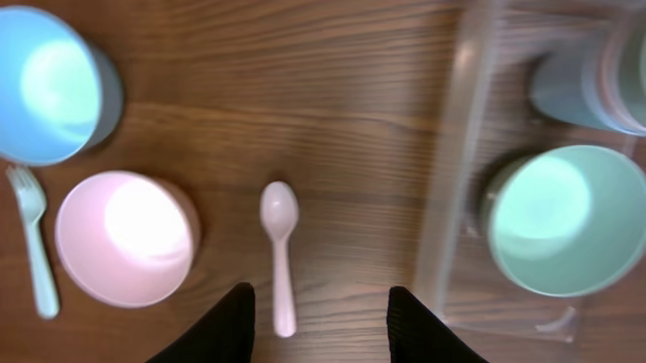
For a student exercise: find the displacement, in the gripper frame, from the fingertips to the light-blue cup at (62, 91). Should be 24.2 cm to the left, 1.6 cm up and 23.4 cm forward.
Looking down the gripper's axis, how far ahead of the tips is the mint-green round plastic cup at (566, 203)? About 18.0 cm, forward only.
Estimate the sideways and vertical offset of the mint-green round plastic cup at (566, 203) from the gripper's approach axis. To line the gripper up with the mint-green round plastic cup at (566, 203) in its own frame, it should move 21.5 cm to the right and 7.0 cm down.
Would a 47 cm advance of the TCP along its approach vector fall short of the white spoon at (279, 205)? no
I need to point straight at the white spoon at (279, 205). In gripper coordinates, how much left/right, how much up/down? The sideways and vertical offset from the gripper's axis to the white spoon at (279, 205) is 4.1 cm to the left and 7.8 cm down.
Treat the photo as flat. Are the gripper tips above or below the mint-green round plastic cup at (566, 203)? The gripper tips appear below the mint-green round plastic cup at (566, 203) in the photo.
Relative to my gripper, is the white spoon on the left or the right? That's left.
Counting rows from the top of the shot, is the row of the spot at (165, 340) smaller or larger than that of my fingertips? The row number is larger for the spot at (165, 340).
